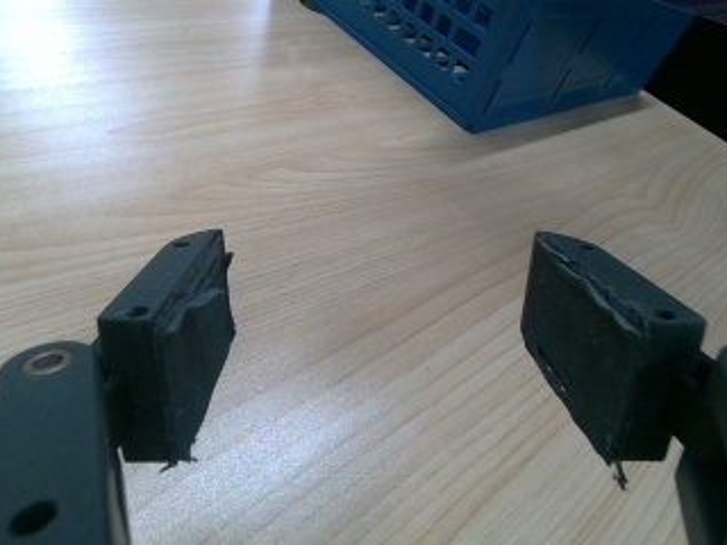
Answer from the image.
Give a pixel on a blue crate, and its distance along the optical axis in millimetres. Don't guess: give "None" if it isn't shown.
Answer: x=500, y=53, 299 millimetres
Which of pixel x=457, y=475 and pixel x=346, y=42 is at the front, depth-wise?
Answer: Pixel x=457, y=475.
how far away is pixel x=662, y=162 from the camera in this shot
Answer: About 384 millimetres.
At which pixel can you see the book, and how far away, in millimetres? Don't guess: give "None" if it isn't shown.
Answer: None
